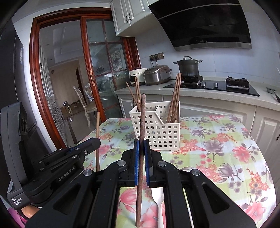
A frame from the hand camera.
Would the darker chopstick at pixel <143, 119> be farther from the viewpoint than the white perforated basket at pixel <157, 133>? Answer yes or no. no
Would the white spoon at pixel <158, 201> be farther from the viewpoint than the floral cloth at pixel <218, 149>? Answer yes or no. no
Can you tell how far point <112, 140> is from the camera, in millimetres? Depth: 465 millimetres.
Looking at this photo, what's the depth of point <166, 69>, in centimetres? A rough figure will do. That's 115 centimetres.
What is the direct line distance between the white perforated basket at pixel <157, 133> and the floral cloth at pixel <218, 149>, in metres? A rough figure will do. I'd say 0.22 metres.
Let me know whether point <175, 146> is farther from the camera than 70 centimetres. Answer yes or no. no
